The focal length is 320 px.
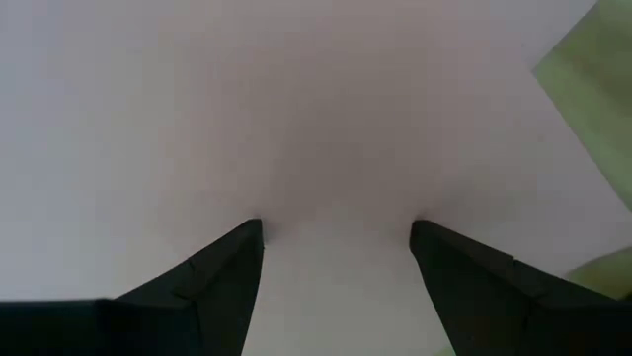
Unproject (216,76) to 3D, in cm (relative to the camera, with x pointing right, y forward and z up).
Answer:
(-2.8, 9.1, 2.9)

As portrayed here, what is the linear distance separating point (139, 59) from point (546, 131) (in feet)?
0.40

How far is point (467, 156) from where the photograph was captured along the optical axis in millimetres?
99

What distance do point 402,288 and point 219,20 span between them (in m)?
0.10

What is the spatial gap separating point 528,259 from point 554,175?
0.101 feet

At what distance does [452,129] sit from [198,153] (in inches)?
3.03

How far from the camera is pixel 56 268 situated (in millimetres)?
107

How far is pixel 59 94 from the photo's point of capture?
91mm

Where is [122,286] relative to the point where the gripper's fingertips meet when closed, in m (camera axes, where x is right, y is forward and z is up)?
(-0.076, 0.000, -0.019)

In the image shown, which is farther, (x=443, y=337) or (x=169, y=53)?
(x=443, y=337)

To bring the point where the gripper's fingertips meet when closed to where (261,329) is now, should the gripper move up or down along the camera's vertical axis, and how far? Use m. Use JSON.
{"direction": "down", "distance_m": 0.037}

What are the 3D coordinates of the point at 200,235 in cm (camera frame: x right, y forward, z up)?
(-3.7, 10.5, -1.9)

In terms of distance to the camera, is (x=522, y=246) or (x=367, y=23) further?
(x=522, y=246)

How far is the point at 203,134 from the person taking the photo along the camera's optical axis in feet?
0.31

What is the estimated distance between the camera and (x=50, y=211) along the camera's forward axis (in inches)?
3.97

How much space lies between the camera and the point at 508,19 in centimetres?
8.8

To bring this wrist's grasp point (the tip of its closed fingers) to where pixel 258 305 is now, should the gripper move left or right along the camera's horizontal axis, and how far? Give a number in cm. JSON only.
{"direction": "left", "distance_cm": 3.1}

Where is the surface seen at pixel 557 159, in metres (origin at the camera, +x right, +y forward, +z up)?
(0.077, 0.100, 0.006)

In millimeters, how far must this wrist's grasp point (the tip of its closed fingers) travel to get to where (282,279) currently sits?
27

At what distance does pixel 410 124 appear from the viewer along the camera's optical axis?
0.313 ft

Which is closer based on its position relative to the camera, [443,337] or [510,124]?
[510,124]

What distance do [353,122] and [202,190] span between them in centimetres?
5.1

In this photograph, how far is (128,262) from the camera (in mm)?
107

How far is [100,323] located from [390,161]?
0.08 m

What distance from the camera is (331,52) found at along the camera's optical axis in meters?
0.09
